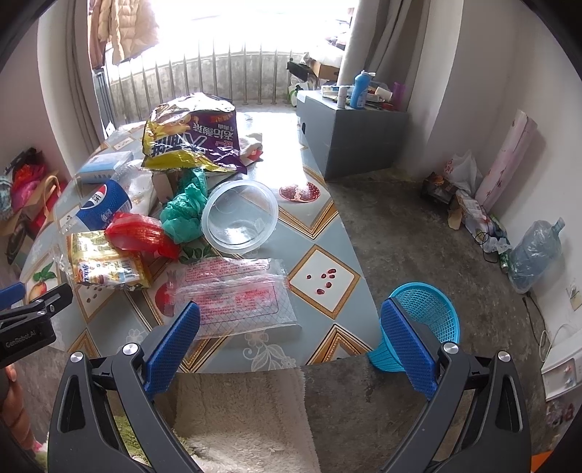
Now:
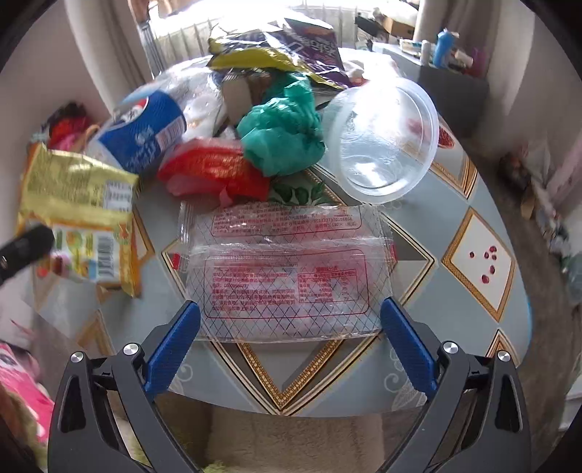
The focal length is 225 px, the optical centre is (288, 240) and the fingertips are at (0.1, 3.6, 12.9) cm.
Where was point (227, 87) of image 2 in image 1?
[155, 179]
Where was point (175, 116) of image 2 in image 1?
[124, 200]
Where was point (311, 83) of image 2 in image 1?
[208, 172]
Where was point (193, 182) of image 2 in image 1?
[139, 243]
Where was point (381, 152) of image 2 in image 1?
[251, 217]
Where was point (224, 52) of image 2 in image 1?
[152, 155]
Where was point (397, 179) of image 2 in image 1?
[258, 235]
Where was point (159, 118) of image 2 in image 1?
[115, 202]
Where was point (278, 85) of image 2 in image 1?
[185, 177]
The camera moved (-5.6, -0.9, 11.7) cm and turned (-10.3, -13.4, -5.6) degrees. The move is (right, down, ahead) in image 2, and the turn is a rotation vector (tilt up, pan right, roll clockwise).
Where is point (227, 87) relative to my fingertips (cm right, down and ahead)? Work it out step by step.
Match in image 1: (155, 179)
Lens distortion: too large to triangulate
Depth ≈ 16.9 cm
Right of the camera ≈ -5.7 cm
Down from the camera ≈ -14.4 cm
From the fingertips = (right, down, depth) - fingertips = (-5.7, -14.4, 16.9) - (0.1, 3.6, 12.9) = (-5.8, -18.0, 4.0) cm
Between the fingers? no
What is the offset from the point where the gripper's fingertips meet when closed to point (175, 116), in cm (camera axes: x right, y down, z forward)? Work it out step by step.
Match in image 1: (124, 200)
Lens distortion: too large to triangulate
Depth ≈ 16.8 cm
Right of the camera ≈ -10.6 cm
Down from the camera ≈ -11.7 cm
From the fingertips = (right, down, depth) - fingertips = (-10.6, -11.7, 16.8) - (0.1, 3.6, 12.9) = (-10.7, -15.3, 3.9) cm
Between the fingers? no
